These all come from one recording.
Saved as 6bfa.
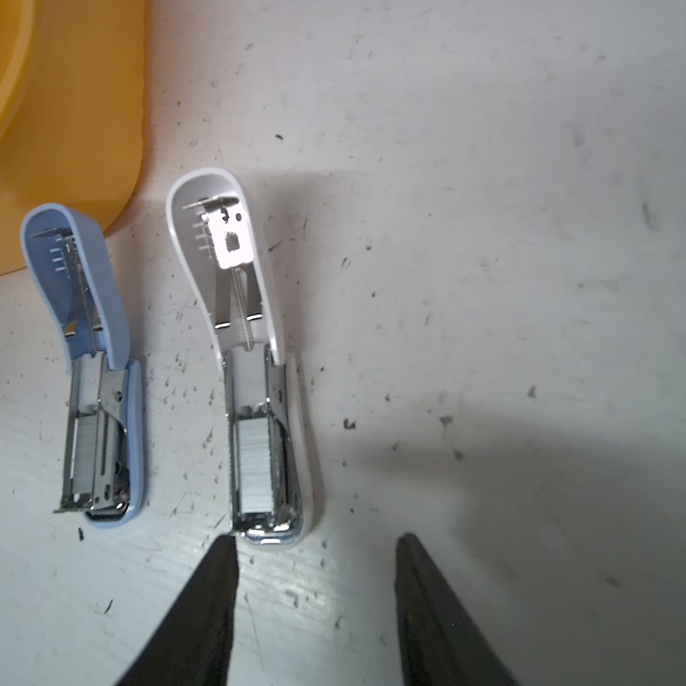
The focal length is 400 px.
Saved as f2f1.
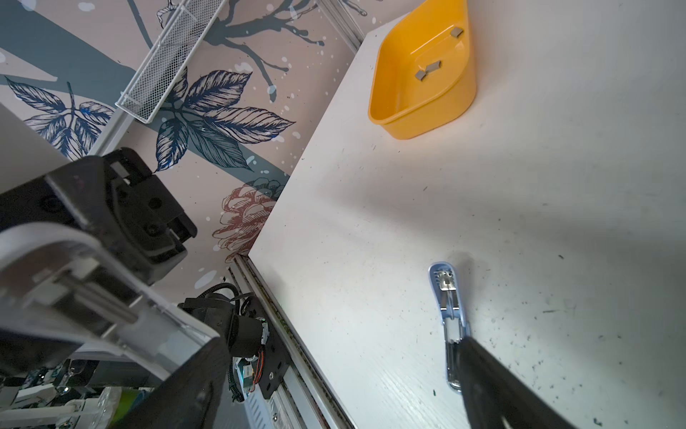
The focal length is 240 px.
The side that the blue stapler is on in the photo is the right.
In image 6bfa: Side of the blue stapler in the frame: left.
